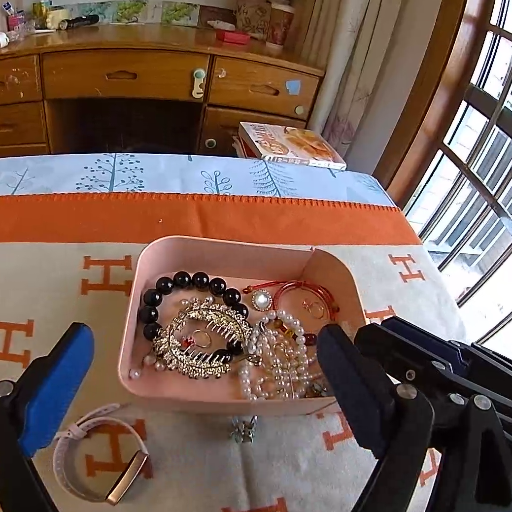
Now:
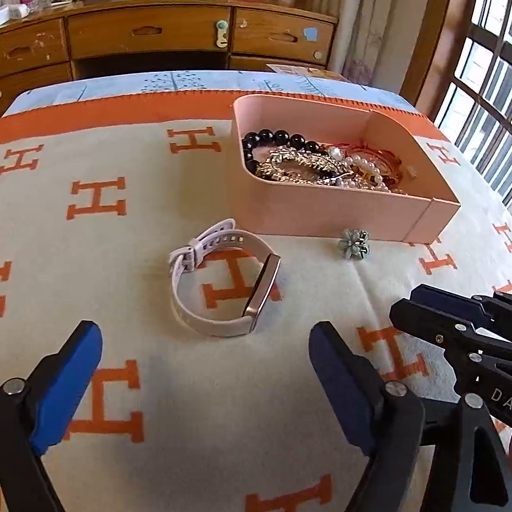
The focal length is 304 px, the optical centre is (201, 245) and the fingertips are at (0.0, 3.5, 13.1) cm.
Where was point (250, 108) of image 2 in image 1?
[161, 256]
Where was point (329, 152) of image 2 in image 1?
[251, 303]
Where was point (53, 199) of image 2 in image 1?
out of view
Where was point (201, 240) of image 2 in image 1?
[80, 425]
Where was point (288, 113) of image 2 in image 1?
[210, 254]
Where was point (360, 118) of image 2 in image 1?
[299, 257]
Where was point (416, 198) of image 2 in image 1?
[317, 400]
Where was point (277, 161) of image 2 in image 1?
[180, 327]
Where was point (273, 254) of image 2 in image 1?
[141, 451]
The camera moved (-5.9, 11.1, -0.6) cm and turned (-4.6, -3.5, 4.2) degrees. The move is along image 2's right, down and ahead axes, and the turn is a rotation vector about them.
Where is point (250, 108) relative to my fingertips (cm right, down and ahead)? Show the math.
In image 1: (161, 256)
Lens distortion: too large to triangulate
Depth by eye ≈ 25.2 cm
Right of the camera ≈ 4.4 cm
Down from the camera ≈ -12.3 cm
From the fingertips = (right, down, depth) − fingertips = (4.4, -12.3, 25.2) − (0.0, 3.5, 13.1) = (4.4, -15.8, 12.1) cm
Between the fingers? no
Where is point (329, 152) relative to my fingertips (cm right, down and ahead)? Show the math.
In image 1: (251, 303)
Lens distortion: too large to triangulate
Depth by eye ≈ 26.3 cm
Right of the camera ≈ 12.3 cm
Down from the camera ≈ -8.9 cm
From the fingertips = (right, down, depth) − fingertips = (12.3, -8.9, 26.3) − (0.0, 3.5, 13.1) = (12.3, -12.4, 13.2) cm
Between the fingers? no
